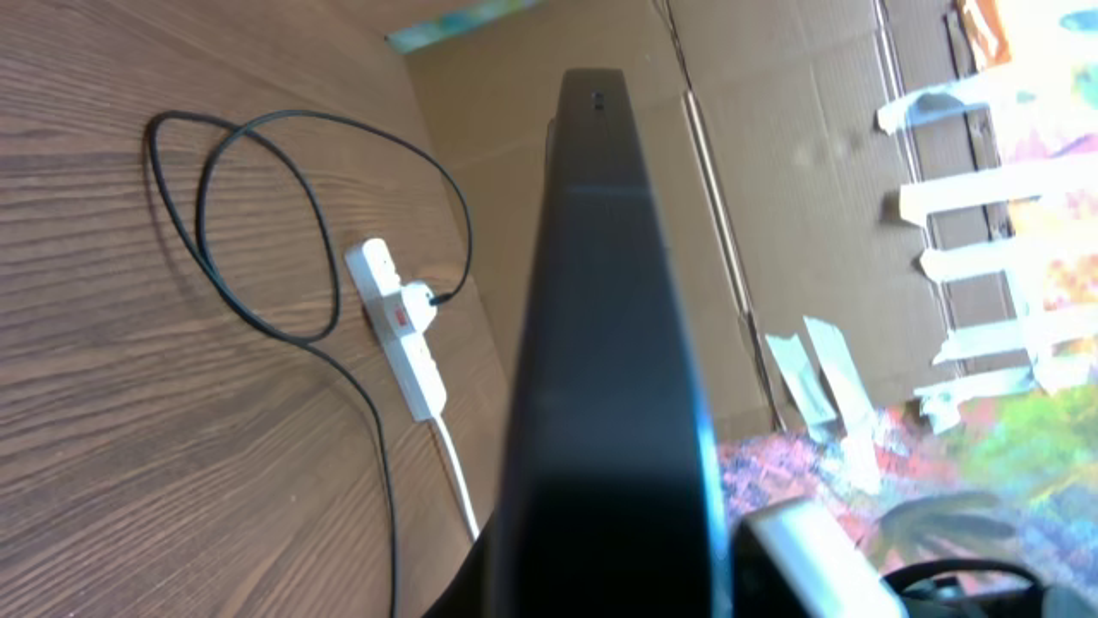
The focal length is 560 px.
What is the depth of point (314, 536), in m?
0.414
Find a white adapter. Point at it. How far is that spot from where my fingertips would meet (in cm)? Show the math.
Where the fingertips would meet: pixel (545, 507), depth ≈ 9.5 cm
White adapter: pixel (402, 311), depth ≈ 56.6 cm
Ahead = object depth - fingertip depth = 56.6 - 9.5 = 47.1 cm
Right of the fingertips ≈ -15.0 cm
Down from the fingertips ≈ -3.2 cm
Distance = sqrt(ahead^2 + right^2 + down^2) = sqrt(47.1^2 + (-15.0)^2 + (-3.2)^2) = 49.5 cm
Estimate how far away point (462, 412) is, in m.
0.758
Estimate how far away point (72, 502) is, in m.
0.262
